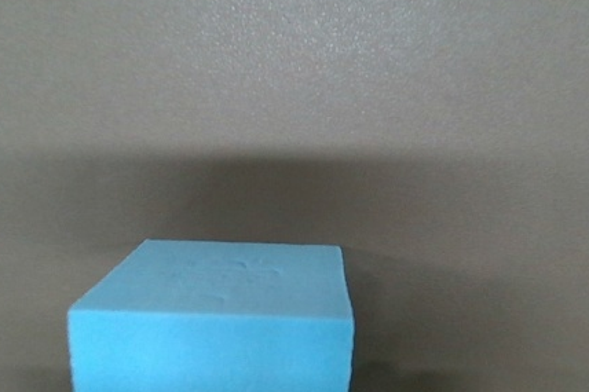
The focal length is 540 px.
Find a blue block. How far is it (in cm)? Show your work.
Position in the image: (212, 347)
Endpoints: (73, 385), (347, 385)
Span in pixels = 347 − 73 = 274 px
Real span ≈ 5.7 cm
Depth = focal length × real span / span in pixels = 540 × 5.7 / 274 = 11.2 cm
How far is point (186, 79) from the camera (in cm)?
15.7
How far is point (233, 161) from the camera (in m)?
0.162
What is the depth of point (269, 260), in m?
0.150
